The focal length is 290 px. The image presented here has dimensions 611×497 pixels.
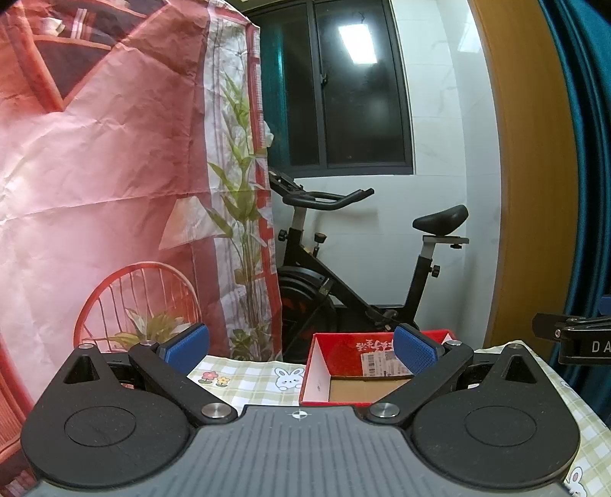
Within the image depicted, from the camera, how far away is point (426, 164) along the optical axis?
1281mm

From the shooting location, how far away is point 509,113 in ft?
1.984

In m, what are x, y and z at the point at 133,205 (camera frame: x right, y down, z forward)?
(-0.362, -0.114, 0.536)

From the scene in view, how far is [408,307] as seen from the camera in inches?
46.42

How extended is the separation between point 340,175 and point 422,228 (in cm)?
59.4

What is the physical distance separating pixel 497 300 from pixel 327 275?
2.431 feet

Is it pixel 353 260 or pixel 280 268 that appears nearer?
pixel 280 268

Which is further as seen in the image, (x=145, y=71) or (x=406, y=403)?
(x=145, y=71)

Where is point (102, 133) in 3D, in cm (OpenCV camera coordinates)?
(-39.6, -25.0, 42.8)

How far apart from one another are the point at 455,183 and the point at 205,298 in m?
1.247

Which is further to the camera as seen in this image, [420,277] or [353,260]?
[353,260]

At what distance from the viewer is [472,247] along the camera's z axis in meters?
1.181

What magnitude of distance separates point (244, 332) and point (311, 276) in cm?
42.5

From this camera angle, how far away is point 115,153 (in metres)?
0.470

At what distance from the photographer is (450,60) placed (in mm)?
1070

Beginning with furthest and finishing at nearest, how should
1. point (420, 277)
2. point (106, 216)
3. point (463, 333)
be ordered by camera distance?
point (463, 333)
point (420, 277)
point (106, 216)

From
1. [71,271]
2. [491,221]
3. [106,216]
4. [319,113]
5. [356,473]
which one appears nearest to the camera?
[356,473]

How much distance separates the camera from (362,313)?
1265 mm

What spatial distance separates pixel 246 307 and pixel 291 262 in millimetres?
383

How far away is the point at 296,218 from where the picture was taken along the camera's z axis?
4.147 feet

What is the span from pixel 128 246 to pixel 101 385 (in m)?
0.569

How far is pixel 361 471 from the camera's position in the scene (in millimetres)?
41

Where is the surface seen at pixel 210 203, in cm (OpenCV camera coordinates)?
(-26.6, -16.1, 80.2)
